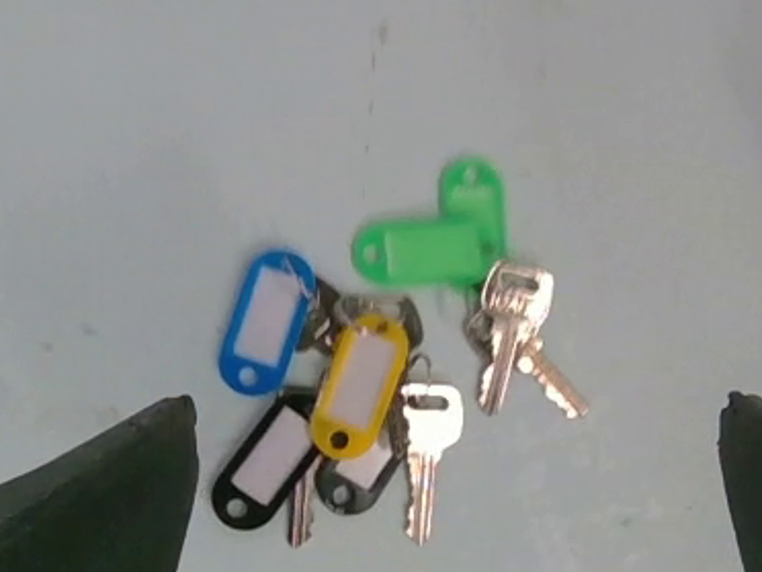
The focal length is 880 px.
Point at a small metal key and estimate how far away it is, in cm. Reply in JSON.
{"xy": [429, 400], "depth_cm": 29.9}
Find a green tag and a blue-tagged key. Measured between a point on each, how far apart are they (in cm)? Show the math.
Green tag: pixel (410, 249), depth ~ 30.0 cm
Blue-tagged key: pixel (279, 288), depth ~ 28.8 cm
Gap in the image plane ~ 4.4 cm
Depth gap = 30.0 - 28.8 = 1.2 cm
Distance = sqrt(gap in the image plane**2 + depth gap**2) = sqrt(4.4**2 + 1.2**2) = 4.6 cm
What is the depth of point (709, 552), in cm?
32.4
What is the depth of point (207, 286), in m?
0.286
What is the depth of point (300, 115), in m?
0.298
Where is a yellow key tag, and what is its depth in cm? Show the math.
Position in the image: (369, 359)
Edge pixels: (337, 457), (383, 317)
Size in the image = sqrt((383 - 337)**2 + (457 - 317)**2) = 147 px
Physical size ~ 4.8 cm
Depth = focal length * physical size / size in the image = 880 * 4.8 / 147 = 28.7 cm
